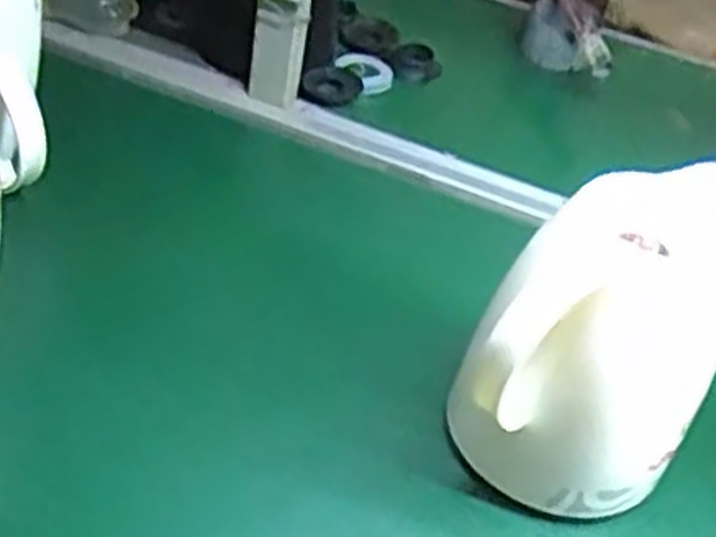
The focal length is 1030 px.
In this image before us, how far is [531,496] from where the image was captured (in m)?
0.697

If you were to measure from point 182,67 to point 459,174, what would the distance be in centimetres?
28.0

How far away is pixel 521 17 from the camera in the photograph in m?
1.174

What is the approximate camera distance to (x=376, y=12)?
3.785 ft

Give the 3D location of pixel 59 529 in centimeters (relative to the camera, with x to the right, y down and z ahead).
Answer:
(-19.7, 17.3, 65.0)

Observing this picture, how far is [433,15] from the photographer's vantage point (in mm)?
1172

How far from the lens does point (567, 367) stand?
2.061 feet

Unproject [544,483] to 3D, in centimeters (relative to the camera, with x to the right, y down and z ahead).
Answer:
(12.1, 14.4, 68.9)

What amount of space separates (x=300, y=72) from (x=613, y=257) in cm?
46.7

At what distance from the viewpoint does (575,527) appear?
0.713 meters

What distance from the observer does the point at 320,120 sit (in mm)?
987

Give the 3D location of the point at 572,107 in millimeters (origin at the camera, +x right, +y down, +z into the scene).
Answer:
(220, -167, 1128)

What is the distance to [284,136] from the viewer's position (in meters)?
0.948

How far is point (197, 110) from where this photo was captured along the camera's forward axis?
94.5 cm
